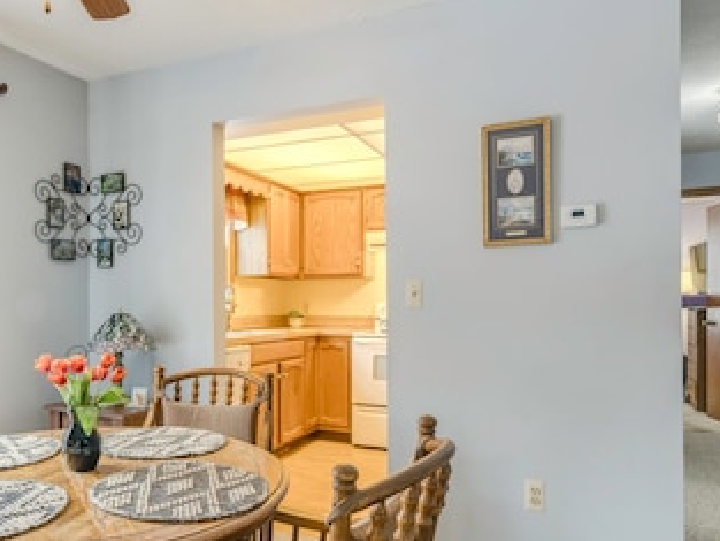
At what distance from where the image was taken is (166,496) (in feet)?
4.30

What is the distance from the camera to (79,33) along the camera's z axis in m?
2.83

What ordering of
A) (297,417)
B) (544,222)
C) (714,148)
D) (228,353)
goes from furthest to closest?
(714,148) > (297,417) > (228,353) > (544,222)

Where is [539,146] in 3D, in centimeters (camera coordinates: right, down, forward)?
(68, -49, 264)

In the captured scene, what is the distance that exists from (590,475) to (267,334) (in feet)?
7.98

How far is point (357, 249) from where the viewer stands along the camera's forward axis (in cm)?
534

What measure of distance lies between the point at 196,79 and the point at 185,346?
141 centimetres

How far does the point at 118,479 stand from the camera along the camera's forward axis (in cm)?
140

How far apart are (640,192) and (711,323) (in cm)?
451

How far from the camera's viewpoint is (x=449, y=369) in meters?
2.75

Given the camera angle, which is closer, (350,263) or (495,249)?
(495,249)

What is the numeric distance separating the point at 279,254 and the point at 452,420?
2.72 metres

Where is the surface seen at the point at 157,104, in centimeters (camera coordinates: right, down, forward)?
(-112, -91, 331)

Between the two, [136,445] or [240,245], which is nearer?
[136,445]

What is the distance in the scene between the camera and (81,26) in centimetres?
276

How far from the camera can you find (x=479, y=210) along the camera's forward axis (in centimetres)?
273

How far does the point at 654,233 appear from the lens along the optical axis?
8.26 ft

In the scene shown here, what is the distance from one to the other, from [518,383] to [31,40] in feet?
9.08

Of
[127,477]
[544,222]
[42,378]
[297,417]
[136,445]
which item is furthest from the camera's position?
[297,417]

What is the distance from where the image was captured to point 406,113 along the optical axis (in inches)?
112

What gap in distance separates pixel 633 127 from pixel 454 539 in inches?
70.1

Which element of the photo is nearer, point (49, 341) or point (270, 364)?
point (49, 341)

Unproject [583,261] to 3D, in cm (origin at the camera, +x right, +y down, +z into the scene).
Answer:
(83, -3, 260)
